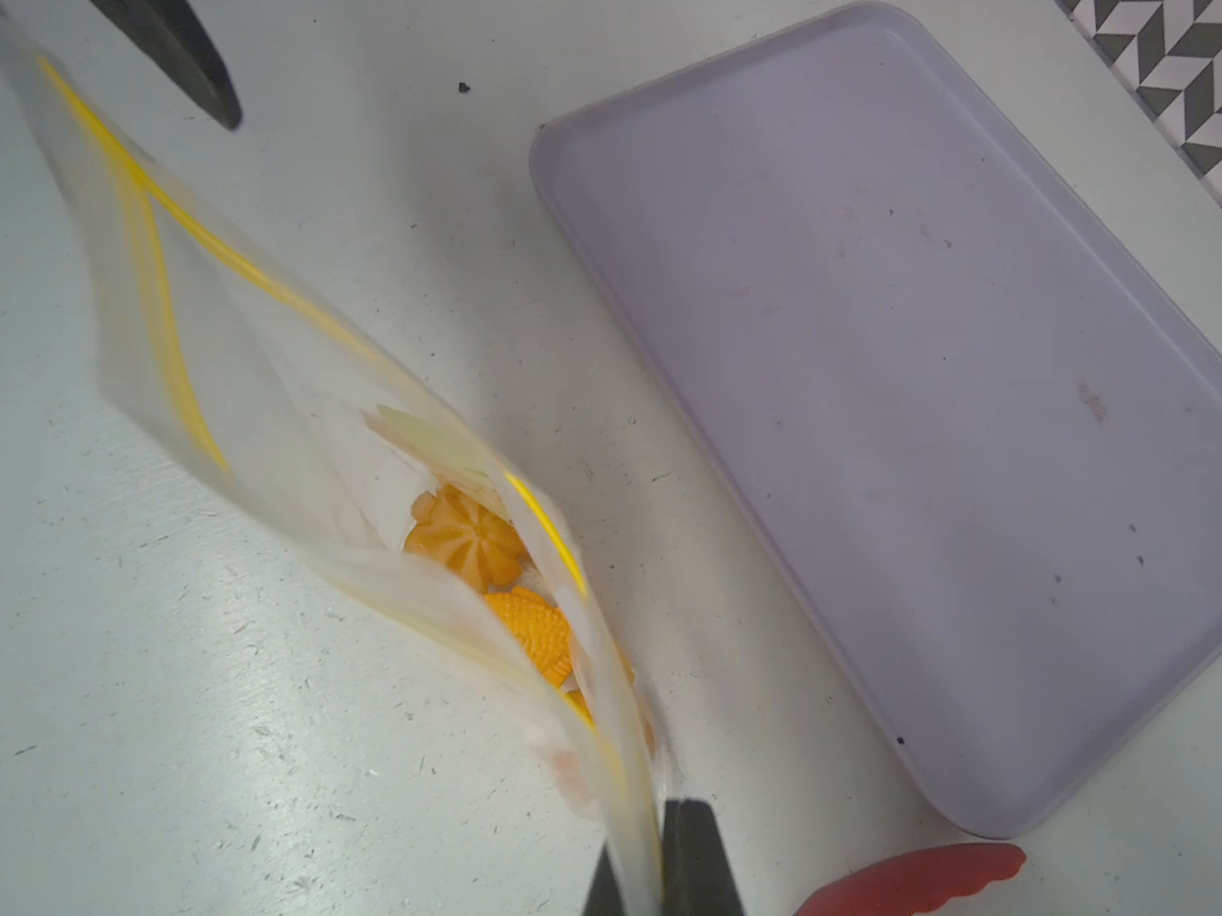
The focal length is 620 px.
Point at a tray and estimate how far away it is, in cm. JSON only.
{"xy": [937, 393], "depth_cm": 32.1}
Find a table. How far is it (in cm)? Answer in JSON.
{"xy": [172, 776], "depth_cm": 22.9}
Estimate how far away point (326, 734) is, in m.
0.24
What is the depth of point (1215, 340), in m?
0.35
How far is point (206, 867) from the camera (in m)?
0.22
